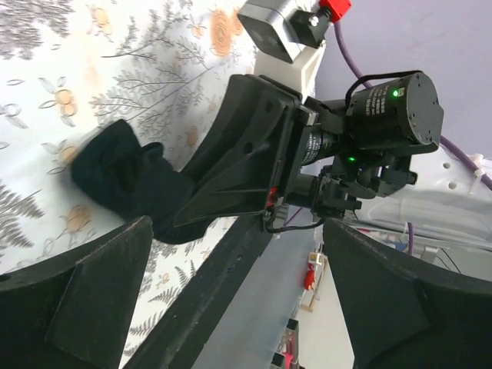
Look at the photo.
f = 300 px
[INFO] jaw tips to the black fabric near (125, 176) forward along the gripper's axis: 5.8 centimetres
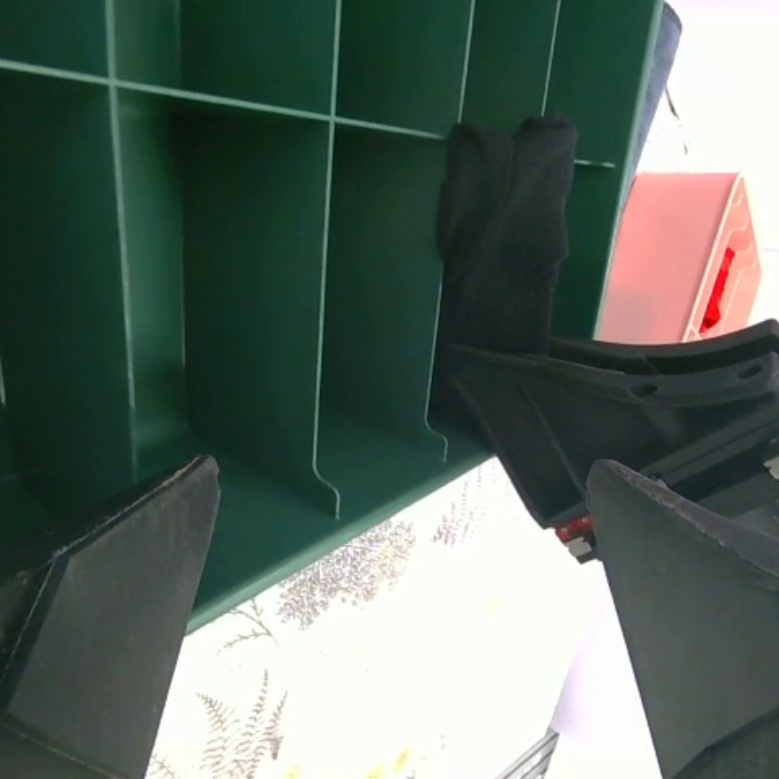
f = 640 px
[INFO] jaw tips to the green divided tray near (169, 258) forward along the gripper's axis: 8.1 centimetres
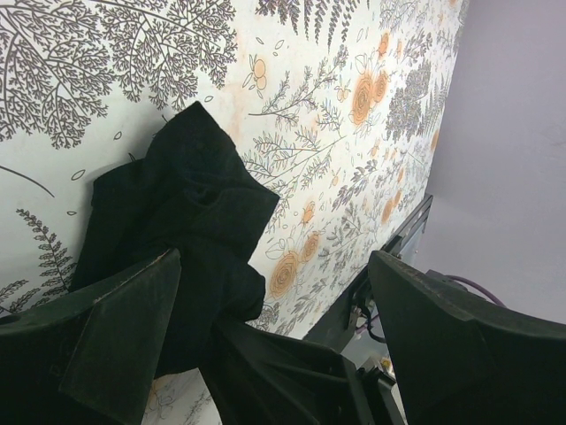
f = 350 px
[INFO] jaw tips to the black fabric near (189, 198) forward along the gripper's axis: 1.6 centimetres
